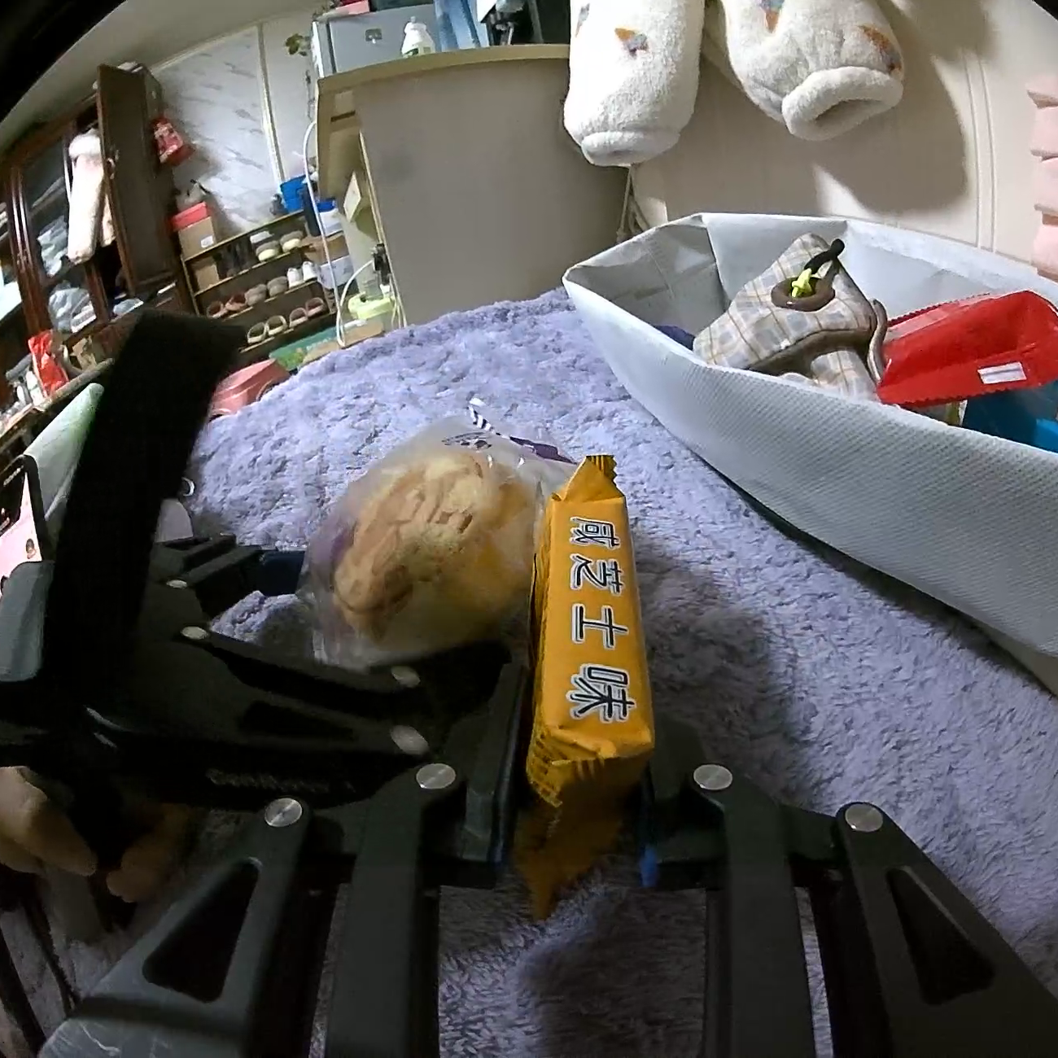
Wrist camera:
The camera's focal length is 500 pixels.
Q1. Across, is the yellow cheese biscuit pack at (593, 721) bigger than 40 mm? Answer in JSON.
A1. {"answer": false}

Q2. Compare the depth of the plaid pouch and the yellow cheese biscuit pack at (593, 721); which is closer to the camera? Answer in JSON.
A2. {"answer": "yellow cheese biscuit pack"}

